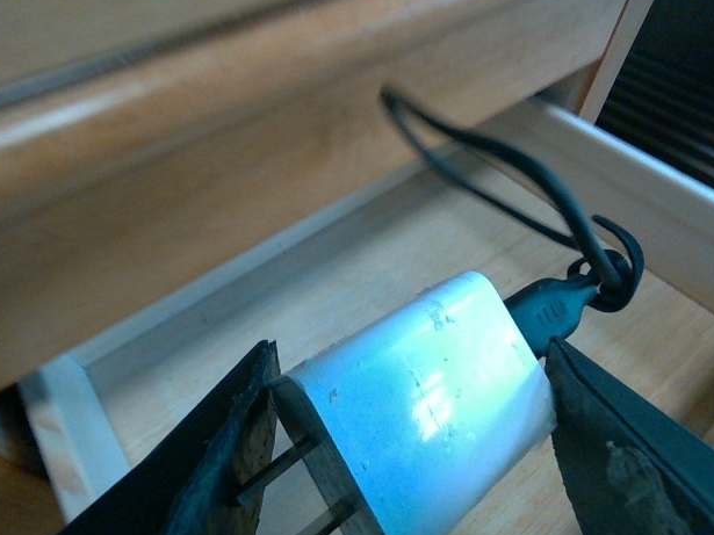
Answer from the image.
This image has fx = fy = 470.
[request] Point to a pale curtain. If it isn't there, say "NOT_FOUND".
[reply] NOT_FOUND
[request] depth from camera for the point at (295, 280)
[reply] Close to 13.1 in.
